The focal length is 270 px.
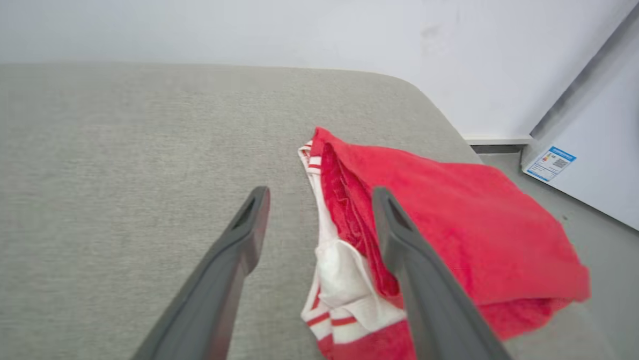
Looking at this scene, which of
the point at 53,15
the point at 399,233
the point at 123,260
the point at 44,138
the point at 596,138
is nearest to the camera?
the point at 399,233

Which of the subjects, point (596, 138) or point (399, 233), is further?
point (596, 138)

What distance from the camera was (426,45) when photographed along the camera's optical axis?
57.5 cm

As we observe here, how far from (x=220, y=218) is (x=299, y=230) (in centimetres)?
6.0

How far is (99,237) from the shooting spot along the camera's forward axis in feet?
0.560

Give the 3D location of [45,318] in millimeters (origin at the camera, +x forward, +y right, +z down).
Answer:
(139, -155, 79)

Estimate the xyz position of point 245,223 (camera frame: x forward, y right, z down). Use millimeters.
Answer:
(89, -25, 15)

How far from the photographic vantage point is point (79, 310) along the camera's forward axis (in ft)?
0.474

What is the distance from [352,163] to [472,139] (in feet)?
2.454

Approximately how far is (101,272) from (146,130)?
137 mm

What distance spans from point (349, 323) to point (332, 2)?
53.5cm

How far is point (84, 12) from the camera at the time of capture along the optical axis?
1.396 ft

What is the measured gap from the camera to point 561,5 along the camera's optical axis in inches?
21.79

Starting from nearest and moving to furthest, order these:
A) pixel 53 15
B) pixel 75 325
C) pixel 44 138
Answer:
pixel 75 325 → pixel 44 138 → pixel 53 15

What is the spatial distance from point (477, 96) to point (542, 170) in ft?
1.053

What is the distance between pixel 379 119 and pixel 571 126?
692mm

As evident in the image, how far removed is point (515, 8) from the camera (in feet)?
1.789

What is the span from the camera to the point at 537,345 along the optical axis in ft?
0.604

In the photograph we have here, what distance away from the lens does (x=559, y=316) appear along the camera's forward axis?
0.661ft

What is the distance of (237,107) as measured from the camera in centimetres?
29.3

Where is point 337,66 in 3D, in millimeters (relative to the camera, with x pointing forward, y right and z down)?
(574, 39, -249)

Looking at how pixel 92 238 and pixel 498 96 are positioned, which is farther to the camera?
pixel 498 96

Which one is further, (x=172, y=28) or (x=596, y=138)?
(x=596, y=138)
